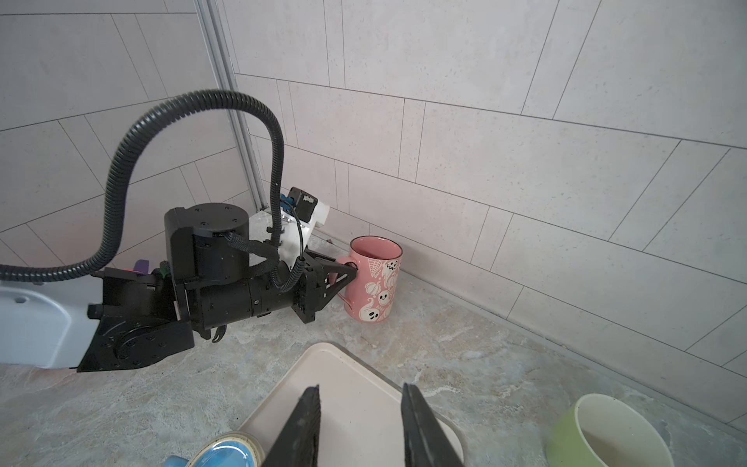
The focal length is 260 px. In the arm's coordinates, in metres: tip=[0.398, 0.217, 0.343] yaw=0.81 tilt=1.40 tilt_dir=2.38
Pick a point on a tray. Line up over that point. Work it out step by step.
Tray: at (344, 364)
Going straight down, the gripper lands: below the picture
Gap right in the picture ≈ -0.037 m
Gap up in the picture ≈ 0.206 m
Picture right, in the arm's axes = (cos(yaw), sin(yaw)) = (cos(0.81), sin(0.81)) = (0.689, 0.724)
Picture up, in the arm's axes = (-sin(yaw), cos(yaw)) = (-0.724, 0.689)
Move = gap right × picture right + gap up × picture up = -0.037 × (0.689, 0.724) + 0.206 × (-0.724, 0.689) = (-0.175, 0.115) m
New position = tip + move = (0.398, 0.217) + (-0.175, 0.115) = (0.223, 0.332) m
Distance to move = √((-0.175)² + 0.115²) = 0.209 m
Already lined up (within 0.02 m)? 0.209 ≥ 0.02, so no
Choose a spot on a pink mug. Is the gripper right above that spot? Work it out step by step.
Pink mug: at (374, 279)
Going straight down, the gripper lands: below the picture
Gap right in the picture ≈ 0.013 m
Gap up in the picture ≈ 0.232 m
Picture right, in the arm's axes = (cos(yaw), sin(yaw)) = (cos(0.81), sin(0.81)) = (0.689, 0.724)
Picture up, in the arm's axes = (-sin(yaw), cos(yaw)) = (-0.724, 0.689)
Move = gap right × picture right + gap up × picture up = 0.013 × (0.689, 0.724) + 0.232 × (-0.724, 0.689) = (-0.159, 0.169) m
New position = tip + move = (0.398, 0.217) + (-0.159, 0.169) = (0.239, 0.386) m
Distance to move = √((-0.159)² + 0.169²) = 0.232 m
Lined up (within 0.02 m)? 0.232 ≥ 0.02, so no
